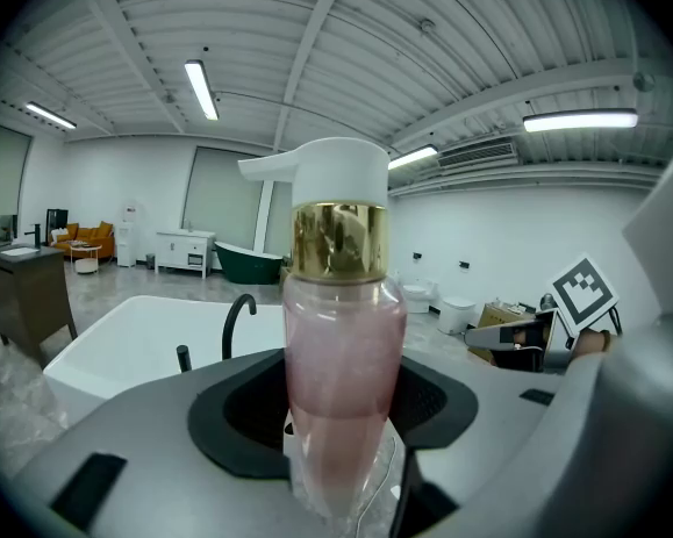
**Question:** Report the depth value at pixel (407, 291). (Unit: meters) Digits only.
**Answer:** 3.02

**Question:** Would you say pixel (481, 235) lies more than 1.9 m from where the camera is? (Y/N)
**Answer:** Y.

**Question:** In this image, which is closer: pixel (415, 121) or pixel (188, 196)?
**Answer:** pixel (415, 121)

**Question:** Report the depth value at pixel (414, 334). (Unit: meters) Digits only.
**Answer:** 2.22

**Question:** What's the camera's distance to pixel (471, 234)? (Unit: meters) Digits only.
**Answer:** 2.66

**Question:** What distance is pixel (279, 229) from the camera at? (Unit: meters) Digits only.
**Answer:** 3.75

